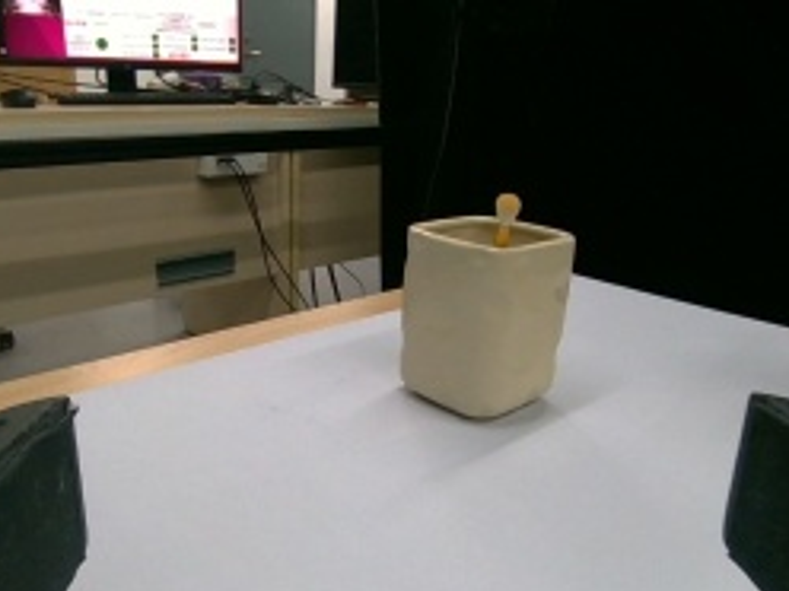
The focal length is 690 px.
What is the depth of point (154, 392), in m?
0.46
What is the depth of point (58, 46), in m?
1.65
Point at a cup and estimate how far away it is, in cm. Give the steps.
Pixel: (485, 293)
Opposite edges: (401, 309), (562, 325)
Apparent size = sqrt((562 - 401)^2 + (325 - 309)^2) = 162 px
True size ≈ 9.8 cm
Depth = focal length * true size / apparent size = 690 * 9.8 / 162 = 41.7 cm
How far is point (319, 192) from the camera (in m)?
1.80
